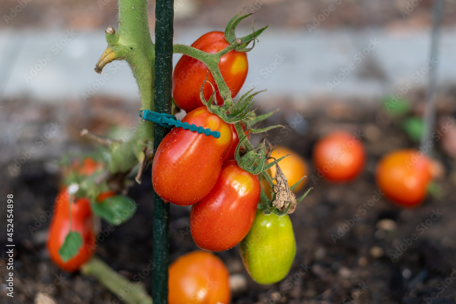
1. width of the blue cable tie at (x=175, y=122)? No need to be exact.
6mm
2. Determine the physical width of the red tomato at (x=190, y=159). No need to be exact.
39mm
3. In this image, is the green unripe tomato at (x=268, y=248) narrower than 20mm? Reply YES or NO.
NO
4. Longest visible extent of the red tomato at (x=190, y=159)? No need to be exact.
58mm
